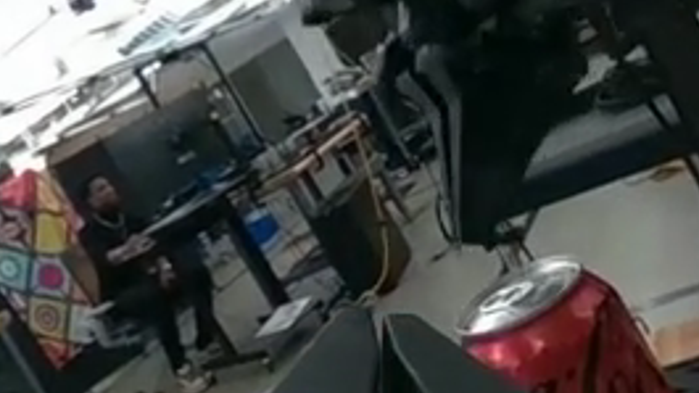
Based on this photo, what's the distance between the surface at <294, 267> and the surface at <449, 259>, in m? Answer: 1.03m
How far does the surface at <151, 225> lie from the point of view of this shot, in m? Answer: 4.39m
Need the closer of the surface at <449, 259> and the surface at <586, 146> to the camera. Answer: the surface at <586, 146>
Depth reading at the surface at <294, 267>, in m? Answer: 5.03m
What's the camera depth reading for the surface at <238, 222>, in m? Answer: 4.68m
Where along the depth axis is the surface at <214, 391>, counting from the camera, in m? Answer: 4.37m
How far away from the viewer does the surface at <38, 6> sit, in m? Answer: 4.94m
